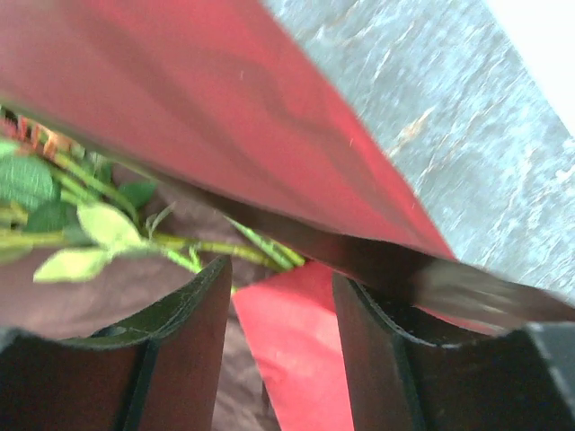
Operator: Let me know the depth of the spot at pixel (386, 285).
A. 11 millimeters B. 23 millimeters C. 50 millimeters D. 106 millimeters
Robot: D
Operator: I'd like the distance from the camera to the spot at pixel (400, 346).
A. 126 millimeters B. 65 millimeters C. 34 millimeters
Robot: B
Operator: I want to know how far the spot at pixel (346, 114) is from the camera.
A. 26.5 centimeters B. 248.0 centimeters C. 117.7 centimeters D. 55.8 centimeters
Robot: A
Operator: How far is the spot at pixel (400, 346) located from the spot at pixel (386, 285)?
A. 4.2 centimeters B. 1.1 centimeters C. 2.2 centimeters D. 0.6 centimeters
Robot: A
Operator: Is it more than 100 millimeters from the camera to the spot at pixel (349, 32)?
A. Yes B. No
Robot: A
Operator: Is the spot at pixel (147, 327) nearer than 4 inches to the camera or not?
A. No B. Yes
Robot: B
